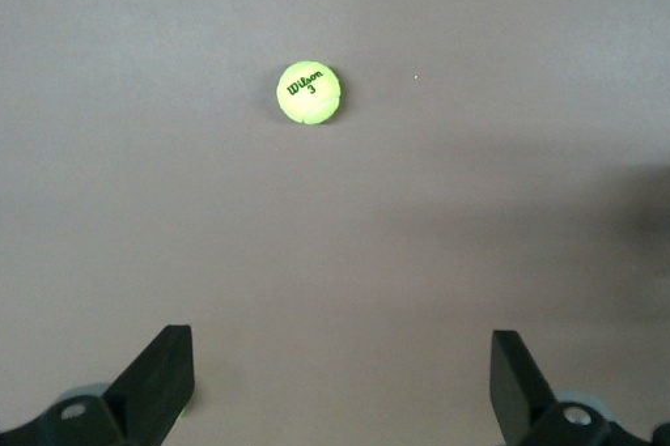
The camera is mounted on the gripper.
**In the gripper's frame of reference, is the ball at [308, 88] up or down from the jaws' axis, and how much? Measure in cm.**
The TCP, moving up or down in the tool frame to center on the ball at [308, 88], needs to go 11.1 cm up.

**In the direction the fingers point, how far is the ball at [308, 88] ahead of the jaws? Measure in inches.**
14.8 in ahead.

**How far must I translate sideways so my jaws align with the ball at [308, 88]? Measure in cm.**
For the ball at [308, 88]: 5.9 cm to the left.

